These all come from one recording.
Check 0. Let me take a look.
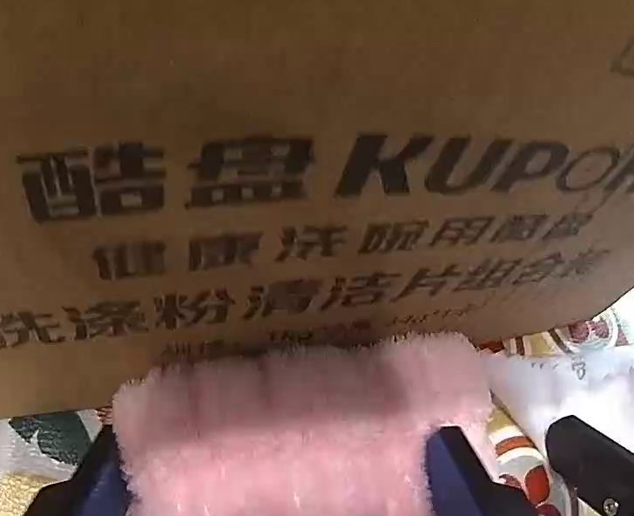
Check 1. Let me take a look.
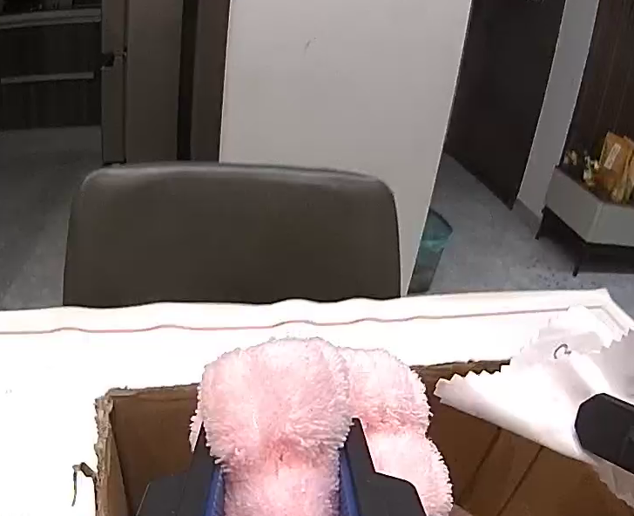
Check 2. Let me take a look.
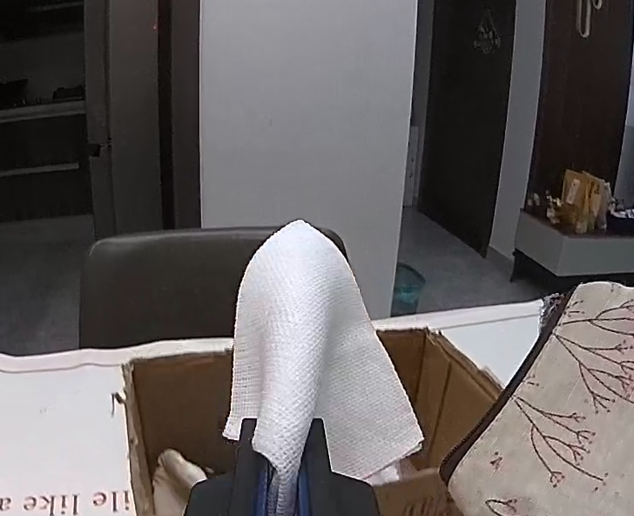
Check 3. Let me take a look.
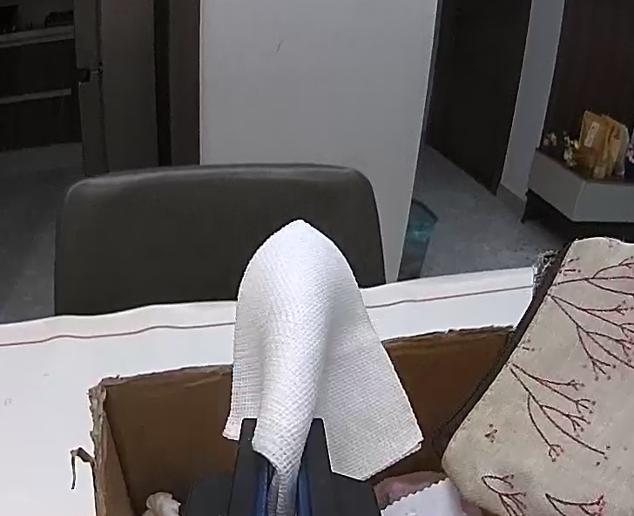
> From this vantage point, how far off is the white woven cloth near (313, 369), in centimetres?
12.4
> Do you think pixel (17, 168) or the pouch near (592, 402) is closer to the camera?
pouch near (592, 402)
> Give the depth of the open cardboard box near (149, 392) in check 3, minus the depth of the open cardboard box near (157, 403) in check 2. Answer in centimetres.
-12.0
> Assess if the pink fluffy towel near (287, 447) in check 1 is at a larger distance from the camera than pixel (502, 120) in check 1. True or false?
false
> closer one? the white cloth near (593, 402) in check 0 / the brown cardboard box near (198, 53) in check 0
brown cardboard box
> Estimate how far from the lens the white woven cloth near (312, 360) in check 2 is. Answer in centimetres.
12.7
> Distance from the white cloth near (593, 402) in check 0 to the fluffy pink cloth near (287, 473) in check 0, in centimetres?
11.2
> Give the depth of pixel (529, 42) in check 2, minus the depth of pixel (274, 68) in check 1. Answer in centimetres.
128.2
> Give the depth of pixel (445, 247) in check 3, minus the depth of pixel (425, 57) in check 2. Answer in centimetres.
-122.2
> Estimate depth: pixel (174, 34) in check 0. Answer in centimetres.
4.3
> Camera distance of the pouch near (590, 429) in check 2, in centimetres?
14.8
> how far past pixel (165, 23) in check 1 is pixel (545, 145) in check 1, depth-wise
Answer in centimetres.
133.4
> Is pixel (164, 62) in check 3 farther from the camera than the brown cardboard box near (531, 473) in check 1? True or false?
true
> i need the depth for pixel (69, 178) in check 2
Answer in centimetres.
307.6
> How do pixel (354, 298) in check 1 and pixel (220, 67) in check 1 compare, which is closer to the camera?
pixel (354, 298) in check 1
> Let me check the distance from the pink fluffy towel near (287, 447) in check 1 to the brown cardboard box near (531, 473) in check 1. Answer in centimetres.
23.4
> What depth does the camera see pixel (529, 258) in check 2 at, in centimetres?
259.8
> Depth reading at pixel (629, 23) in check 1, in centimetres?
209.1
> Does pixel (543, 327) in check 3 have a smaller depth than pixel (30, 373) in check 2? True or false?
true
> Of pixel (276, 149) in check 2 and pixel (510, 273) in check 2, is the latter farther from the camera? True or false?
true
